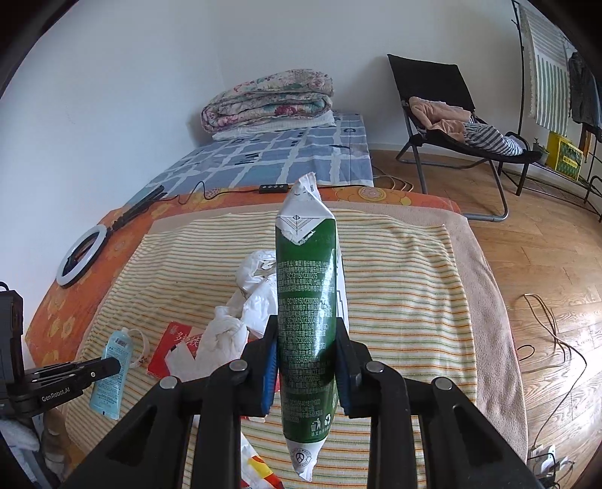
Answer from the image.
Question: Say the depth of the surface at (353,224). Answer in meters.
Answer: Somewhere near 0.364 m.

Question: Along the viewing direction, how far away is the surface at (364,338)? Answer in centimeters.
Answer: Close to 23.5 cm.

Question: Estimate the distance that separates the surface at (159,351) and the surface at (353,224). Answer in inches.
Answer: Around 13.2 in.

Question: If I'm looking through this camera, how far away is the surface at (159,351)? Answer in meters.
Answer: About 0.223 m.

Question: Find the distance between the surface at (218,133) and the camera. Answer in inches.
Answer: Its depth is about 44.1 in.

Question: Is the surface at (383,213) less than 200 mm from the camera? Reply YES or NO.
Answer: NO

